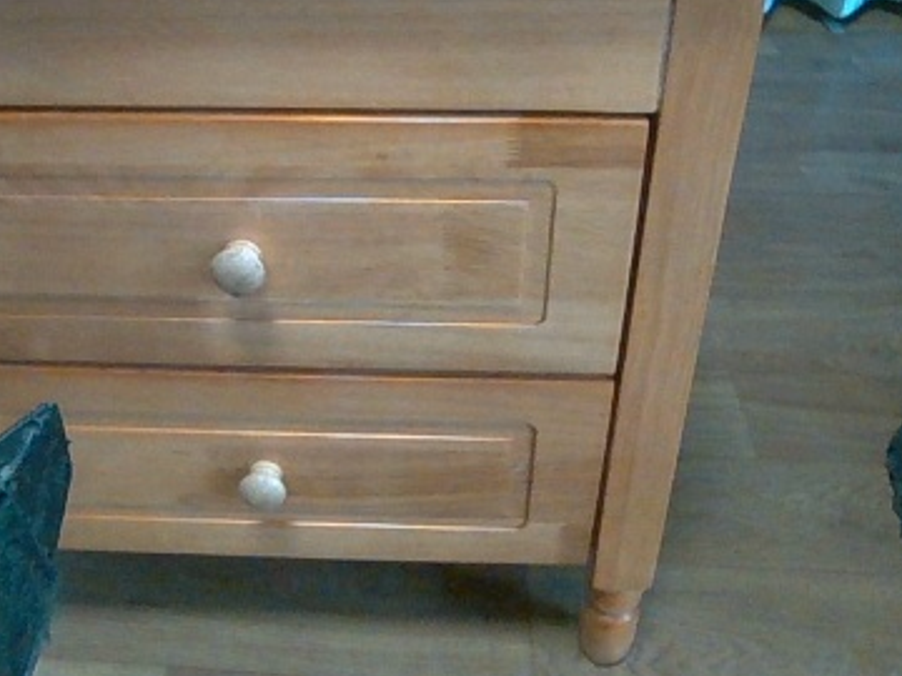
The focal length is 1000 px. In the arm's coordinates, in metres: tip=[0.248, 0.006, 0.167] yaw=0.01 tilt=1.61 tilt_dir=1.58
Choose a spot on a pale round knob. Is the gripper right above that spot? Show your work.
Pale round knob: at (236, 266)
Where the gripper would land: below the picture
Gap right in the picture ≈ -0.081 m
Gap up in the picture ≈ 0.315 m
Picture right, in the arm's axes = (cos(yaw), sin(yaw)) = (cos(0.01), sin(0.01)) = (1.000, 0.010)
Picture up, in the arm's axes = (-sin(yaw), cos(yaw)) = (-0.010, 1.000)
Move = gap right × picture right + gap up × picture up = -0.081 × (1.000, 0.010) + 0.315 × (-0.010, 1.000) = (-0.084, 0.314) m
New position = tip + move = (0.248, 0.006) + (-0.084, 0.314) = (0.164, 0.320) m
Length of the move = √((-0.084)² + 0.314²) = 0.325 m
Lined up (within 0.02 m)? 0.325 ≥ 0.02, so no
